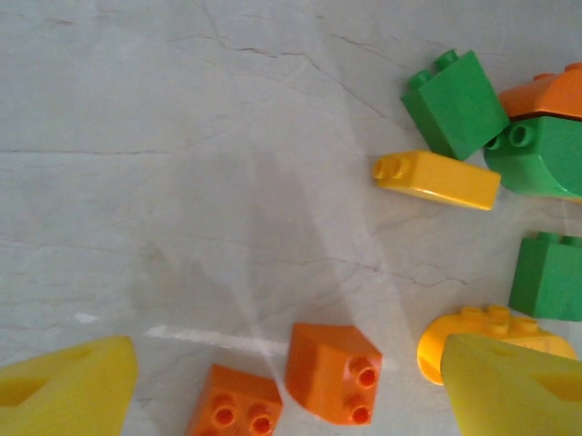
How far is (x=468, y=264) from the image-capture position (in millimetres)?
181

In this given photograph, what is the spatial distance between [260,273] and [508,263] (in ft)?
0.43

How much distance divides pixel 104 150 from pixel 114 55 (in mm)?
37

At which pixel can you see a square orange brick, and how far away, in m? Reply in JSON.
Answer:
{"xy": [236, 409], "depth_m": 0.143}

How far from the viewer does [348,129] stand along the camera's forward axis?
16.1 centimetres

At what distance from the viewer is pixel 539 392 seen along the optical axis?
62 millimetres

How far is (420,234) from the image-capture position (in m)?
0.17

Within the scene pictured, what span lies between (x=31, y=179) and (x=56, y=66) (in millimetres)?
44

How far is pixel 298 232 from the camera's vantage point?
161 mm

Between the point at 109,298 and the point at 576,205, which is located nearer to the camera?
the point at 109,298

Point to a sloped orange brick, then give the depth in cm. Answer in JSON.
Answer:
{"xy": [332, 371], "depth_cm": 14.4}

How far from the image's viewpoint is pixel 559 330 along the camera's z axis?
198mm

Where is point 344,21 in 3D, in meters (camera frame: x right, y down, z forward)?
(0.026, -0.087, 0.155)

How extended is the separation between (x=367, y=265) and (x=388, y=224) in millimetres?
22

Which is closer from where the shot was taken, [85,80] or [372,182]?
[85,80]

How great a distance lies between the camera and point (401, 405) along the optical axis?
7.16 inches

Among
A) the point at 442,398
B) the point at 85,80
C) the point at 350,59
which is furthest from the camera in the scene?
the point at 442,398

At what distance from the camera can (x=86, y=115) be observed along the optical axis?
139 mm

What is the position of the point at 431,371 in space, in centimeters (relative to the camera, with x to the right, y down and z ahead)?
(7.2, 7.6, 17.6)
